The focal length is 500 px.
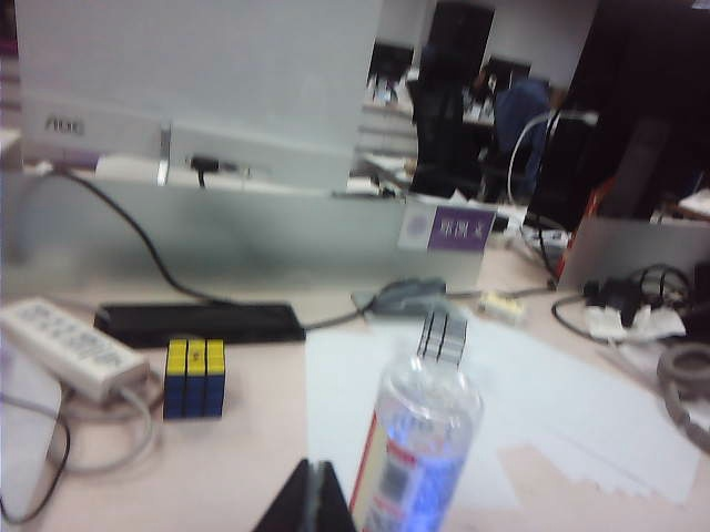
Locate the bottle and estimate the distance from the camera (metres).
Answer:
[416,448], 0.289 metres

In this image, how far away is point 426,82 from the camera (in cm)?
245.1

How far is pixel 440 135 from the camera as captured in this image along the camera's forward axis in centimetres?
250.6

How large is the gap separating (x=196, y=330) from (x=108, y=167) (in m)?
0.361

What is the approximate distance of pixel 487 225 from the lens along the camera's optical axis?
0.903 metres

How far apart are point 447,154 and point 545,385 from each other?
199.4cm

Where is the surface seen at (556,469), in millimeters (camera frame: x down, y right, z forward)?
(223, 212, 559)

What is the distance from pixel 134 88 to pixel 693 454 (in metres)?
0.947

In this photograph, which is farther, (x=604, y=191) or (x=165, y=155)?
(x=604, y=191)

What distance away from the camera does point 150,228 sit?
2.328 ft

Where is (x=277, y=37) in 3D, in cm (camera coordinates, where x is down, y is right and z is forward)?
(-36.4, -13.7, 79.8)

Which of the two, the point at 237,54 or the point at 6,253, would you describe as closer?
the point at 6,253

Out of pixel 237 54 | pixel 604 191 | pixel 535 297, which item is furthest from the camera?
pixel 604 191

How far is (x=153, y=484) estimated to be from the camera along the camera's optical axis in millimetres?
445

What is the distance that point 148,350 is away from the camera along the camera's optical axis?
0.619m

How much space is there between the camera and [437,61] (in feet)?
7.836

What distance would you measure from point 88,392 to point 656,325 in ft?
2.820

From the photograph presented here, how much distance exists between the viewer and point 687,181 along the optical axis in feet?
3.784
